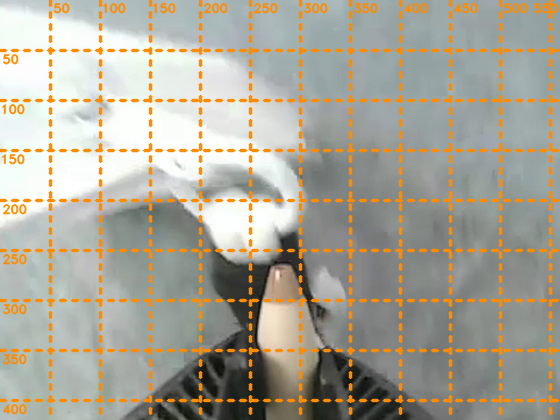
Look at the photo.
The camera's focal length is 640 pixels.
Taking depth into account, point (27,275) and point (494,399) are 23.0 cm apart.
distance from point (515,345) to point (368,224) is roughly 8.2 cm
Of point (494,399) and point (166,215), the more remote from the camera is point (166,215).
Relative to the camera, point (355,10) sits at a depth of 35.7 cm.
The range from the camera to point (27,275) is 32.7 cm.
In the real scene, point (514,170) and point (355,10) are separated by 13.9 cm, point to point.
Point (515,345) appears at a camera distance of 23.2 cm.
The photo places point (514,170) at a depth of 27.3 cm.
